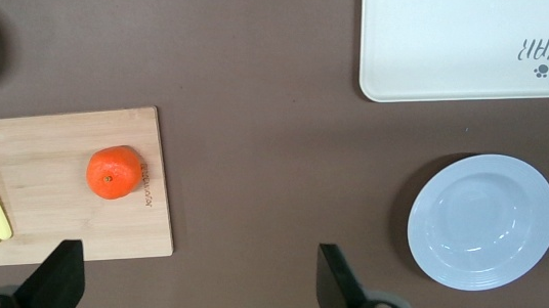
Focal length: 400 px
<question>Using clock directions with 12 straight ahead, is the plate at [479, 226] nearer 9 o'clock or 3 o'clock for someone behind the camera facing the same way? Format: JSON</question>
<answer>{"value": "3 o'clock"}</answer>
<question>If you stood behind the camera looking the way it points, which hand would be on the side of the plate at [479, 226]: left or right? Format: JSON</question>
<answer>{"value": "right"}</answer>
<question>If you covered the right half of this photo with your hand, would most of the wooden board at [40, 155] still be visible? Format: JSON</question>
<answer>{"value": "yes"}</answer>
<question>Pulling the wooden board at [40, 155] toward the side edge of the photo it's closest to: right or left? Format: JSON</question>
<answer>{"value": "left"}</answer>
<question>In standard image coordinates, is the x value of the orange at [115, 167] greater than half the image width? Format: JSON</question>
<answer>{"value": "no"}</answer>
